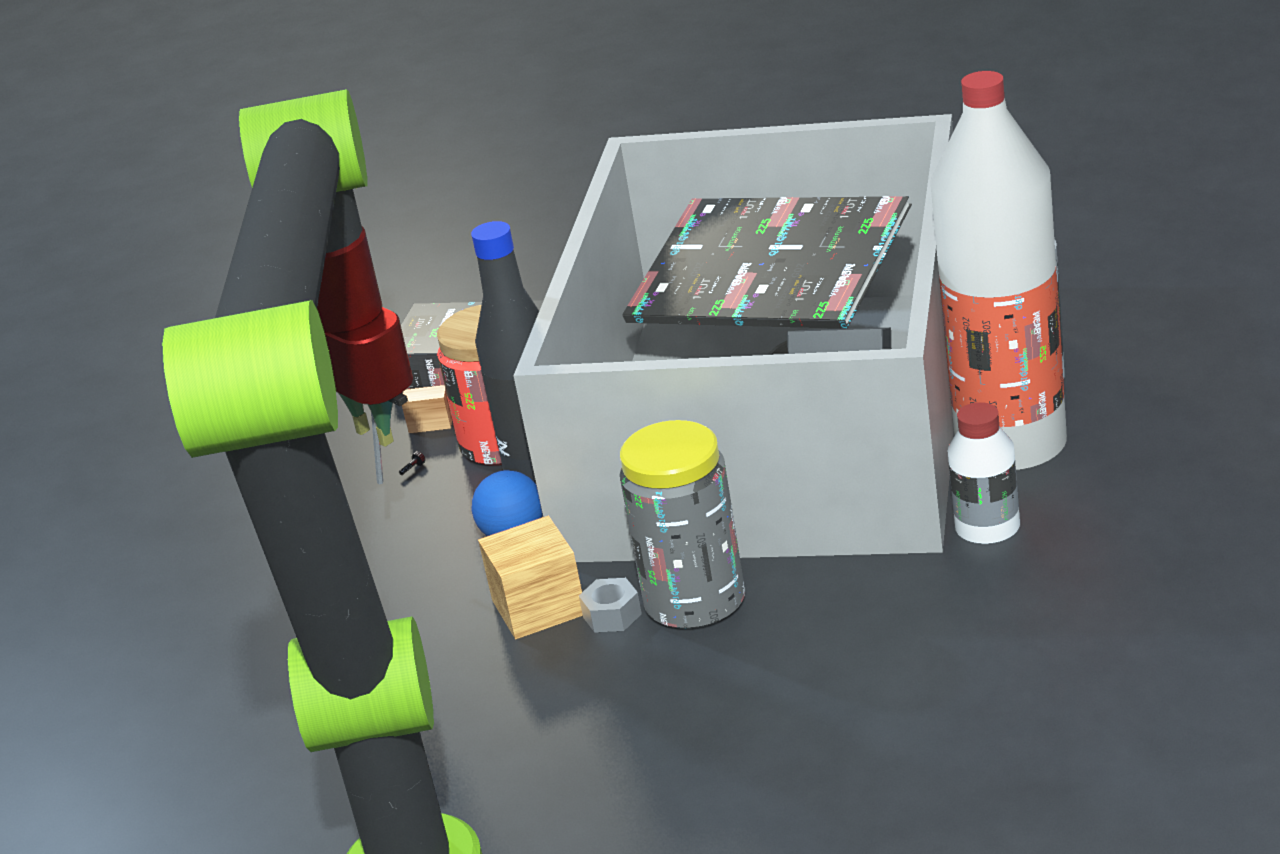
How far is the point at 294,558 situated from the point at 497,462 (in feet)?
2.128

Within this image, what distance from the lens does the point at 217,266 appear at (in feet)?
7.508

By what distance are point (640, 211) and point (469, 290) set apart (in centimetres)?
22.6

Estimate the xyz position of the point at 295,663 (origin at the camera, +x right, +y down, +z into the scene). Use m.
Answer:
(-0.204, 0.140, 1.342)

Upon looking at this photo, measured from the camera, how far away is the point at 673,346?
6.575 ft

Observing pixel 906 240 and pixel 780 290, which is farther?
pixel 906 240

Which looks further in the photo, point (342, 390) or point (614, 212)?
point (614, 212)

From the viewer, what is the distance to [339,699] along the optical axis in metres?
1.334

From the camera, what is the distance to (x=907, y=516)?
5.499 feet

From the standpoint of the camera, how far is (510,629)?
1.685 m

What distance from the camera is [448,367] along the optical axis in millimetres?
1843

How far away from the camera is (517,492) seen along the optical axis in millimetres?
1755

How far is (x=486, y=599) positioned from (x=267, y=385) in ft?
2.027

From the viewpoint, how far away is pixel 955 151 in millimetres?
1657

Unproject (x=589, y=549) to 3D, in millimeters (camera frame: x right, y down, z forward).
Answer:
(-39, 94, 1742)

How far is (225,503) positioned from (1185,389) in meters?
0.796

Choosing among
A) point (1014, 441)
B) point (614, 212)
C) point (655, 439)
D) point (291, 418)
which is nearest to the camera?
point (291, 418)
